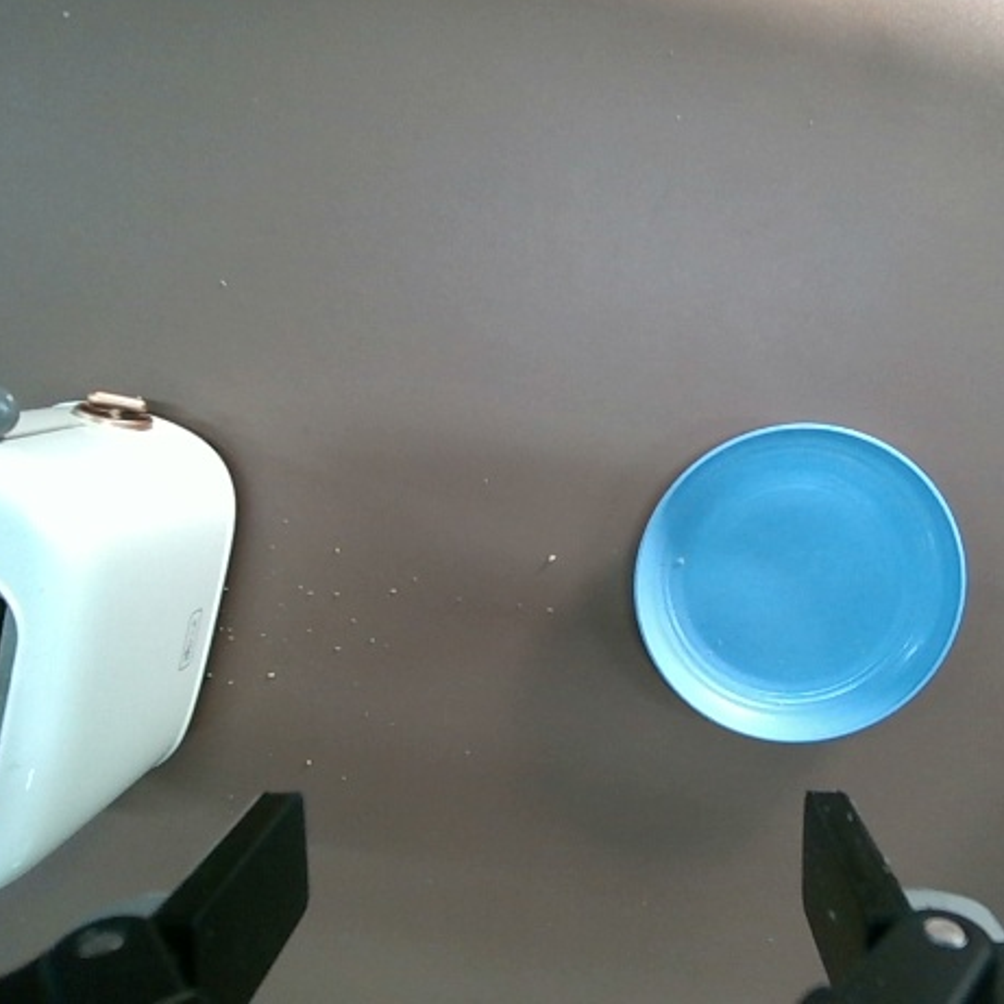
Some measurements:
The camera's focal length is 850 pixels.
Could you tell me how far apart the white toaster at (38, 637) and the blue plate at (802, 580) really are? Report lengths in m. Reply in plain English.
About 0.405 metres apart.
the blue plate, width
Report lengths in m. Reply in plain English.
It measures about 0.200 metres.
please estimate depth for the white toaster
Report lengths in m. Reply in plain English.
Looks like 0.371 metres.
Let me know the depth of the blue plate. Report lengths in m. Reply in plain English.
I'd estimate 0.528 metres.
